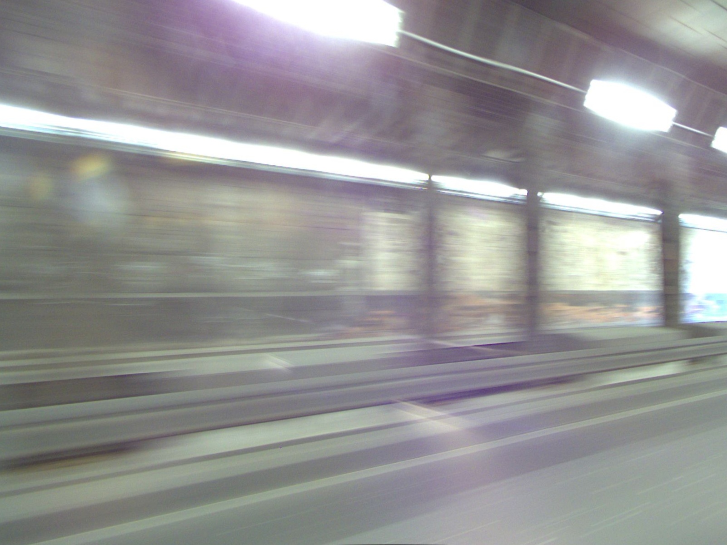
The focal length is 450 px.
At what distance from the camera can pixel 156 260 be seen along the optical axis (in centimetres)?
951

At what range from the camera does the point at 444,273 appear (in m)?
5.14

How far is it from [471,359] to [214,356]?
556 centimetres

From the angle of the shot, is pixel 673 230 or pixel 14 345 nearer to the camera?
pixel 673 230

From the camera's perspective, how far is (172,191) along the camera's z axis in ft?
31.7

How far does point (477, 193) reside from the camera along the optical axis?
13.2 m

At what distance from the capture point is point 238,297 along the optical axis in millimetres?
10136

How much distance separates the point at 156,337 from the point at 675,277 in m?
9.86

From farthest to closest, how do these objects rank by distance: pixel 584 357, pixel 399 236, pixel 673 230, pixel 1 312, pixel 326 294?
1. pixel 399 236
2. pixel 326 294
3. pixel 1 312
4. pixel 673 230
5. pixel 584 357

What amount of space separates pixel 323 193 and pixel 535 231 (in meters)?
6.38

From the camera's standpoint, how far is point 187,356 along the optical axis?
922 centimetres

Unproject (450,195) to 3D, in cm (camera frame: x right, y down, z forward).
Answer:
(105, -89, 531)

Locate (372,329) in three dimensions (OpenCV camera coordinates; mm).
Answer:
(241, 1424, 11596)

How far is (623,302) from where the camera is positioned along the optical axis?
54.3ft

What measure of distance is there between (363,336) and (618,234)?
11.6m

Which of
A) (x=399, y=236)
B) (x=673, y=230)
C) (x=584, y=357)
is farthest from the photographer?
(x=399, y=236)

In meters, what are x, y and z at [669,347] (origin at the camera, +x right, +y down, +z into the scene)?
(4.77, 1.13, 6.64)

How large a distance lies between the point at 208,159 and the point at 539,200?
279 inches

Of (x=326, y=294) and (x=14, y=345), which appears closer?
(x=14, y=345)

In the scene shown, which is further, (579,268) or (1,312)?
(579,268)

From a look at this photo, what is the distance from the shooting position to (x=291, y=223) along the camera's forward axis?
1079 centimetres

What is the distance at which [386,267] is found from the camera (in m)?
12.0

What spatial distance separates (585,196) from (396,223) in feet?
24.1
